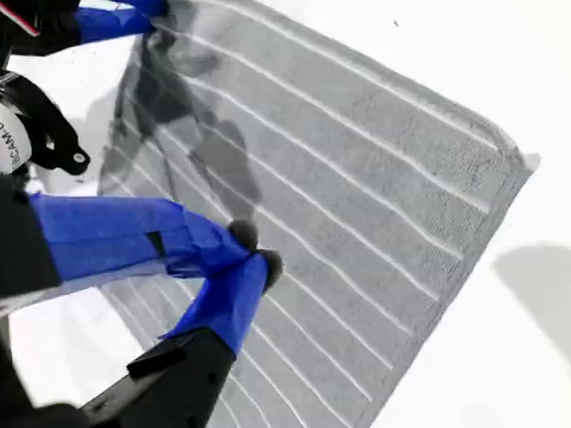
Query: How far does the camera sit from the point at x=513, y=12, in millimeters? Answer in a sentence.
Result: The point at x=513, y=12 sits 209 millimeters from the camera.
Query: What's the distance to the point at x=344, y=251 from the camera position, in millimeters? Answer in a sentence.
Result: The z-distance from the camera to the point at x=344, y=251 is 257 millimeters.
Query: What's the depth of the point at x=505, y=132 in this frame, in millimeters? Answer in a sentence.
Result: Measured from the camera, the point at x=505, y=132 is 208 millimeters away.
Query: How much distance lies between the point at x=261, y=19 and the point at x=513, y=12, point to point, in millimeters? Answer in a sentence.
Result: The point at x=261, y=19 and the point at x=513, y=12 are 139 millimeters apart.
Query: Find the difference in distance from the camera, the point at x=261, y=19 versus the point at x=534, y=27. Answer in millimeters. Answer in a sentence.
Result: Behind the point at x=534, y=27, at a greater camera distance, sits the point at x=261, y=19, by 84 millimeters.
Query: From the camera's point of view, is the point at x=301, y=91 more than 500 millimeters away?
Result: nope
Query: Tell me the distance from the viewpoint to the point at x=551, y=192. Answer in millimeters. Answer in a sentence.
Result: The point at x=551, y=192 lies at roughly 197 millimeters from the camera.
